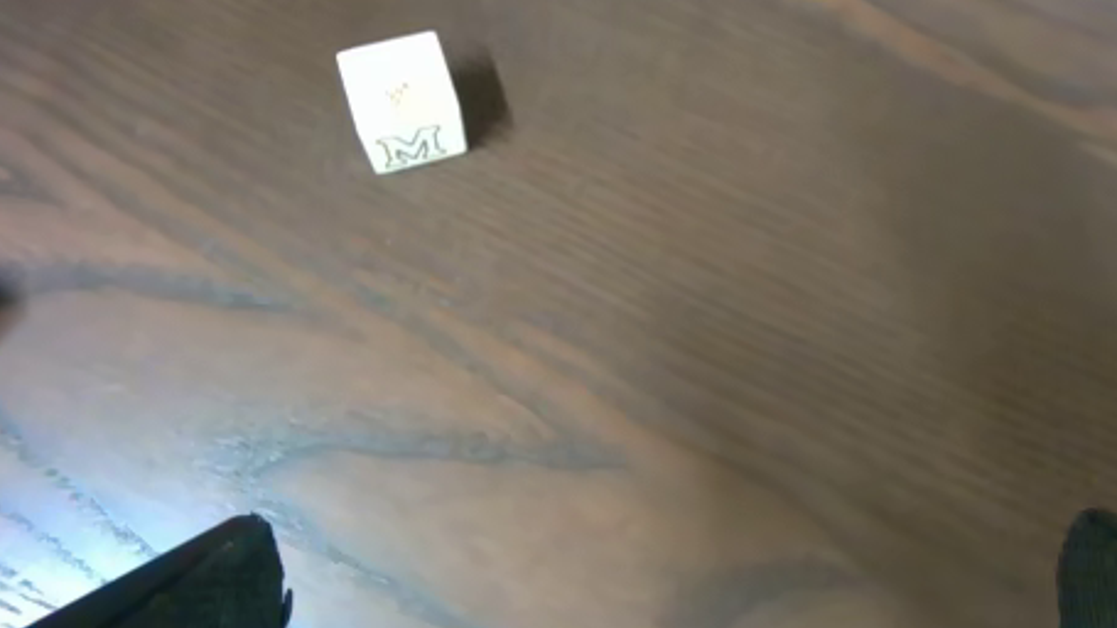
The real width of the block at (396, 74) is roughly 0.030 m.
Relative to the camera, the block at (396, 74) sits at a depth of 0.239 m.
